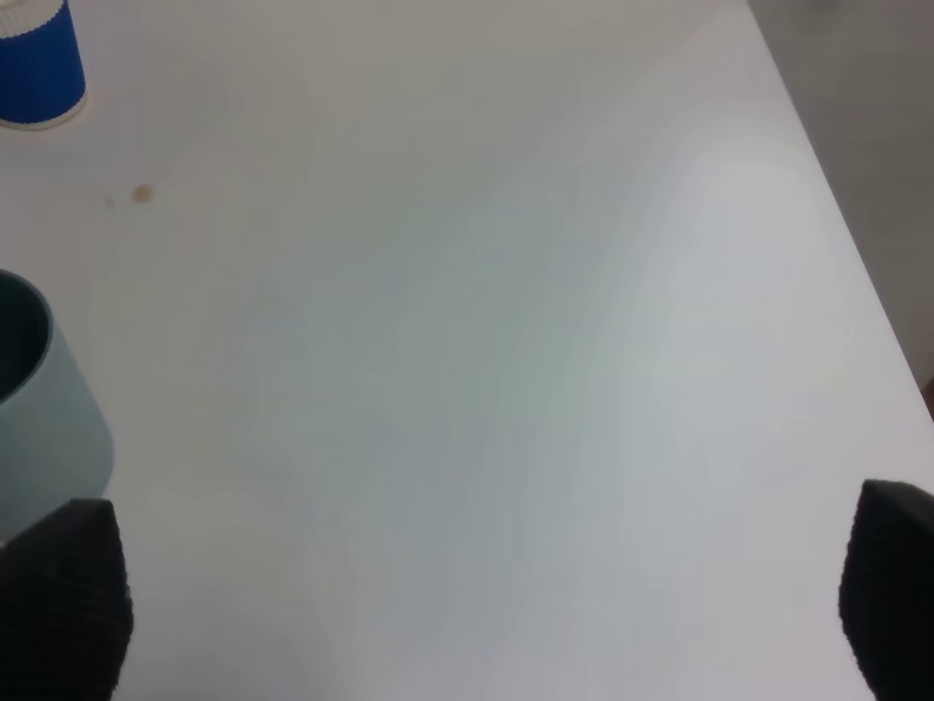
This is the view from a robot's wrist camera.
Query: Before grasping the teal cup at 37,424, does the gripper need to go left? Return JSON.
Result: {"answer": true}
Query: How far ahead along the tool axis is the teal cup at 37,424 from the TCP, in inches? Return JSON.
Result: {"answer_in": 7.7}
